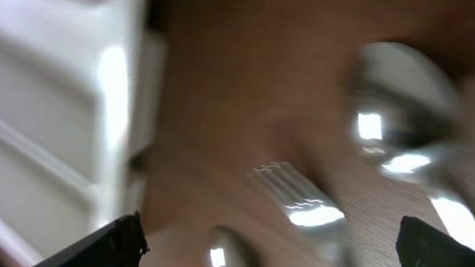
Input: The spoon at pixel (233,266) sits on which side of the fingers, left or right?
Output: Left.
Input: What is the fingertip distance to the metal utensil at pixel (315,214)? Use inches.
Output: 3.0 in.
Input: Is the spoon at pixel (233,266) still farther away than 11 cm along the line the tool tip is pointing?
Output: No.
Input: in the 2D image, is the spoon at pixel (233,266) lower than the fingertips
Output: Yes.
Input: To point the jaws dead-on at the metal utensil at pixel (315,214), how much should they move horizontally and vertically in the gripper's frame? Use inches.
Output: 1.1 in right and 1.7 in down.
